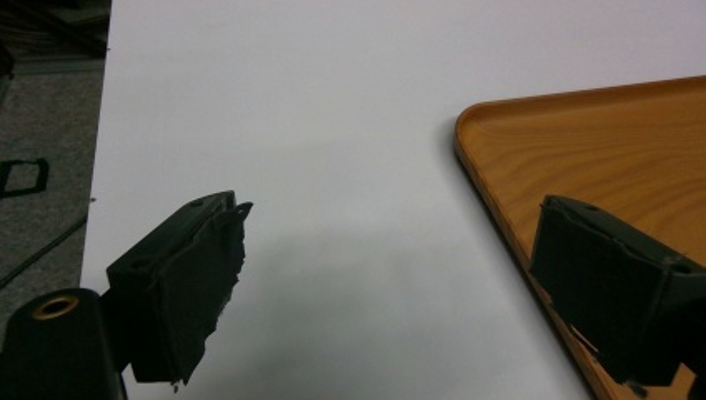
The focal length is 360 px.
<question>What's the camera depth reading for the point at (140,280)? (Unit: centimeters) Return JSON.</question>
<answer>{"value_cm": 6.1}</answer>
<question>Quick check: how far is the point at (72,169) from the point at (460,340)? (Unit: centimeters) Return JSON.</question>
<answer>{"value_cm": 123.8}</answer>
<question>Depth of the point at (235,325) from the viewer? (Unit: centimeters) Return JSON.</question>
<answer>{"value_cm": 15.7}</answer>
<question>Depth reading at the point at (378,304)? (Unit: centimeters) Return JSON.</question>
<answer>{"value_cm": 16.9}</answer>
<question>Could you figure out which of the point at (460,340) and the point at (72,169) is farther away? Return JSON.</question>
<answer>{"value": "point at (72,169)"}</answer>
